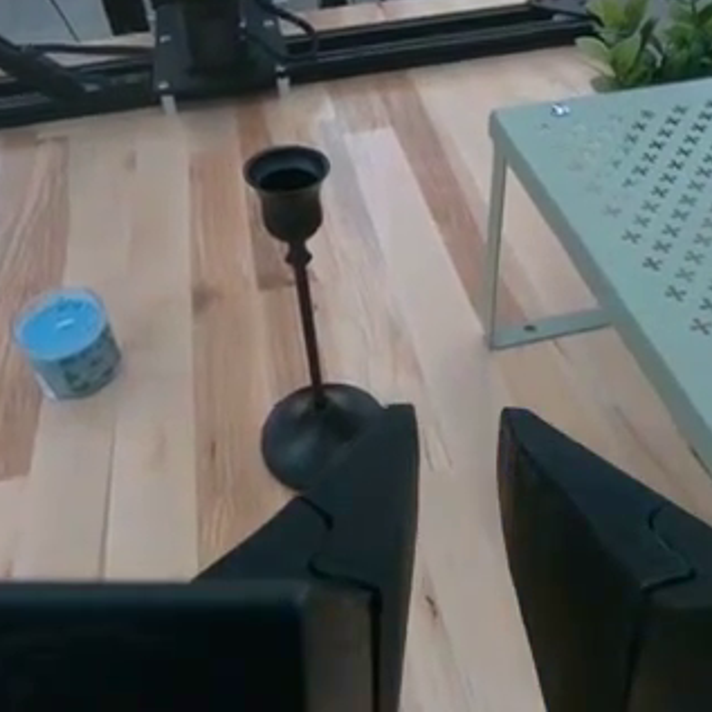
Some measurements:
direct distance the black candle holder located at column 322, row 416–the blue holder located at column 61, row 326 (centimetres) = 15.9
the blue holder located at column 61, row 326_width (centimetres) = 4.5
the blue holder located at column 61, row 326 camera depth (centimetres) = 40.9
camera-to-black candle holder located at column 322, row 416 distance (centimetres) = 37.8
the blue holder located at column 61, row 326 tip-to-tip length (centimetres) = 6.3
